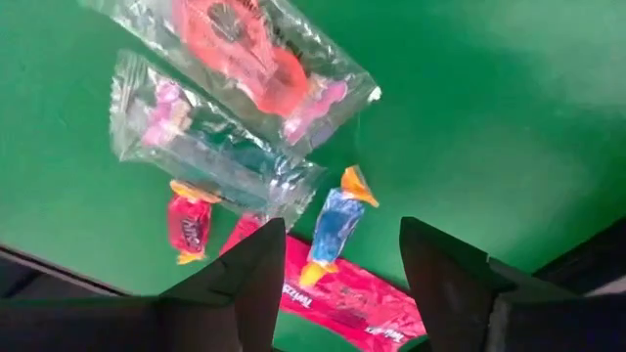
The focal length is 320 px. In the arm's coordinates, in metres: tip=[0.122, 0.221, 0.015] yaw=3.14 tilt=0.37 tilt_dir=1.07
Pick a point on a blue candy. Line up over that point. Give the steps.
Blue candy: at (335, 224)
Going straight down, the gripper lands at: (354, 196)
Offset right in the image ≈ -0.006 m
Offset up in the image ≈ -0.014 m
Image right, in the arm's axes = (cos(yaw), sin(yaw)) = (cos(3.14), sin(3.14)) = (-1.000, 0.002)
Image up, in the arm's axes = (-sin(yaw), cos(yaw)) = (-0.002, -1.000)
Move = offset right × image right + offset up × image up = -0.006 × (-1.000, 0.002) + (-0.014) × (-0.002, -1.000) = (0.006, 0.014) m
Goal = tip + move = (0.122, 0.221) + (0.006, 0.014) = (0.128, 0.235) m
Length of the move = √(0.006² + 0.014²) = 0.015 m
Lined up before moving (within 0.02 m)? 0.015 < 0.02, so yes
